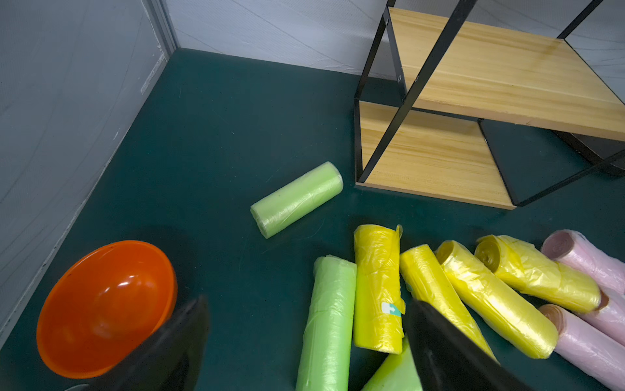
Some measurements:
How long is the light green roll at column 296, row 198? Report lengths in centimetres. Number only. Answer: 13.6
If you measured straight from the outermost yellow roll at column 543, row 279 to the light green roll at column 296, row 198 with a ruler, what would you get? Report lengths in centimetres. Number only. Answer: 33.7
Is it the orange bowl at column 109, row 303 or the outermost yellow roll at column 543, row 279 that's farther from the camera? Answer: outermost yellow roll
